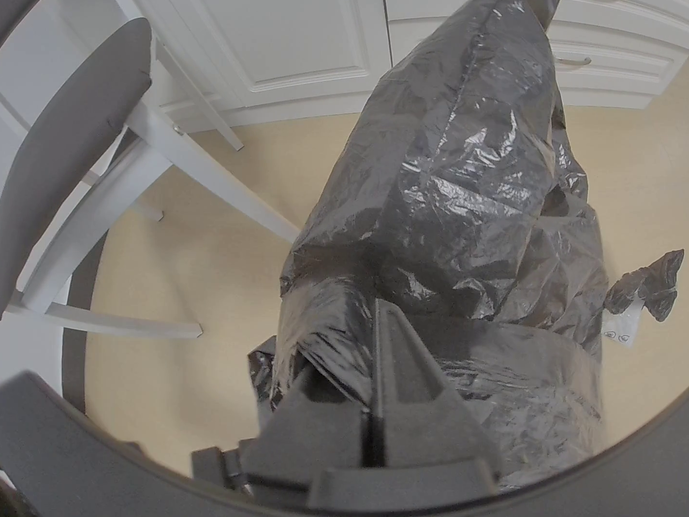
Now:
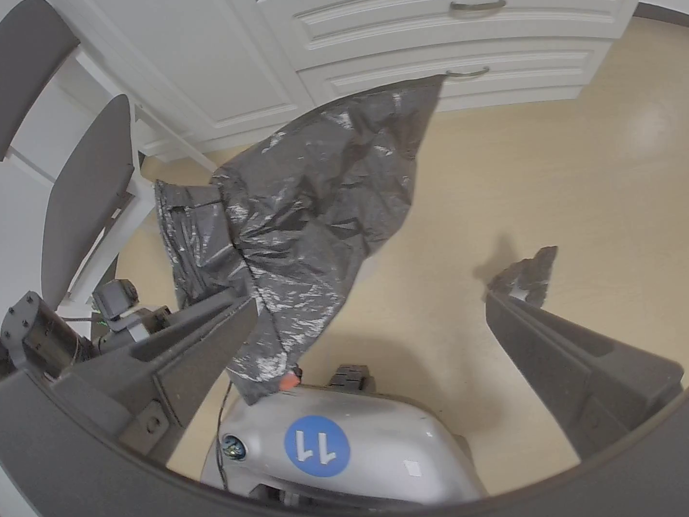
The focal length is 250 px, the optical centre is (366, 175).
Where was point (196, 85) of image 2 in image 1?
[244, 26]
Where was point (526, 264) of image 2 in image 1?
[646, 272]
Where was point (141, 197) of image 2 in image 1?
[153, 143]
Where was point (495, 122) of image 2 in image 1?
[578, 122]
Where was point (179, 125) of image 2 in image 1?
[205, 84]
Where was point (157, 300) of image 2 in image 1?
[150, 305]
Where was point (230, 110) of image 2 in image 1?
[279, 68]
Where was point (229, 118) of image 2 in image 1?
[274, 80]
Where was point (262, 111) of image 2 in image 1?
[321, 75]
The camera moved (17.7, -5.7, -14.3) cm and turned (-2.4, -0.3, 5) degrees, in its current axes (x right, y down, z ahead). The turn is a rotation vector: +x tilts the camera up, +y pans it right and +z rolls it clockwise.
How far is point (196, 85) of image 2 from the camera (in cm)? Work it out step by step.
Same point in image 1: (244, 26)
Lens distortion: too large to triangulate
Estimated depth ≈ 55.4 cm
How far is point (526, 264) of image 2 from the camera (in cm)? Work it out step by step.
Same point in image 1: (646, 272)
Lens distortion: too large to triangulate
Estimated depth ≈ 40.1 cm
